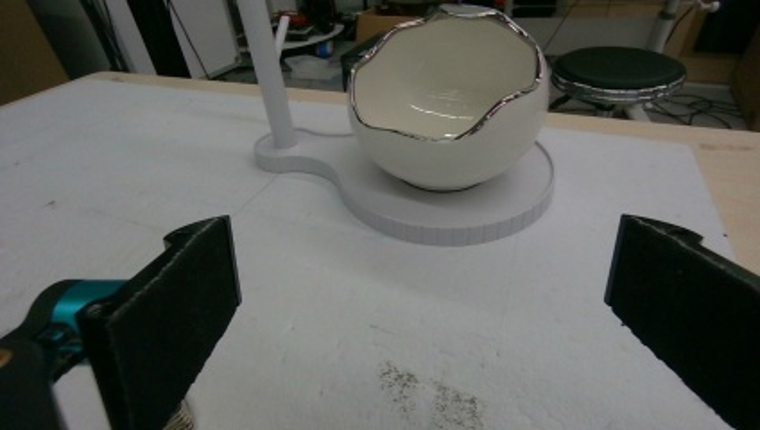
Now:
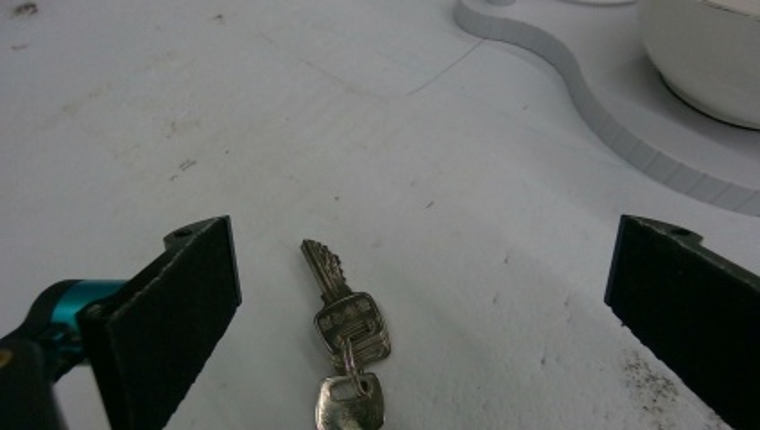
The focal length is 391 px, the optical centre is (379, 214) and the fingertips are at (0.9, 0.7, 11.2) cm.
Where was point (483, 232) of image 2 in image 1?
[275, 311]
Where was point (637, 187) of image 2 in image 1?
[389, 247]
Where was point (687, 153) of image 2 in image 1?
[410, 216]
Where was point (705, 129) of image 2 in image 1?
[421, 198]
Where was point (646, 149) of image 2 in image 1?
[385, 220]
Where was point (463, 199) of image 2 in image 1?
[259, 292]
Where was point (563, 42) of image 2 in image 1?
[328, 163]
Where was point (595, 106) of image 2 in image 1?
[352, 201]
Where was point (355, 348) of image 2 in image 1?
out of view
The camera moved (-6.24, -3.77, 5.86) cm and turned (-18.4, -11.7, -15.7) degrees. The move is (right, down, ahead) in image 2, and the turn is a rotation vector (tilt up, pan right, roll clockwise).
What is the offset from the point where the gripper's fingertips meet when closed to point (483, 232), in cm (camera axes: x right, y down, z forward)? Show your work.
Same point in image 1: (275, 311)
Lens distortion: small
Corrected for the turn = (275, 311) rotated by (18.4, 11.7, 15.7) degrees = (354, 164)
Shift in x = 354 - 483 = -129 px
Pixels from centre = 354 - 379 = -25 px
Depth = (focal length · move right - pixels from centre · move ahead) / shift = (391 · (-6.24) - (-25) · 5.86) / (-129) = (-2439.84 - (-146.5)) / (-129) = -2293.34 / (-129) = 17.8 cm
Right of the camera = (x - centre x) · depth / focal length = (483 - 379) · 17.8 / 391 = 4.7 cm
Down from the camera = (y - centre y) · depth / focal length = (232 - 214) · 17.8 / 391 = 0.8 cm
From the fingertips = (right, down, depth) - fingertips = (4.7, 0.8, 17.8) - (0.9, 0.7, 11.2) = (3.8, 0.1, 6.6) cm
Between the fingers? no
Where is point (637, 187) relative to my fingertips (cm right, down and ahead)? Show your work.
Same point in image 1: (389, 247)
Lens distortion: small
Corrected for the turn = (389, 247) rotated by (18.4, 11.7, 15.7) degrees = (479, 133)
Shift in x = 479 - 637 = -158 px
Pixels from centre = 479 - 379 = 100 px
Depth = (focal length · move right - pixels from centre · move ahead) / shift = (391 · (-6.24) - 100 · 5.86) / (-158) = (-2439.84 - 586) / (-158) = -3025.84 / (-158) = 19.2 cm
Right of the camera ≈ 12.8 cm
Down from the camera ≈ -1.4 cm
From the fingertips = (right, down, depth) - fingertips = (12.8, -1.4, 19.2) - (0.9, 0.7, 11.2) = (11.9, -2.1, 8.0) cm
Between the fingers? no
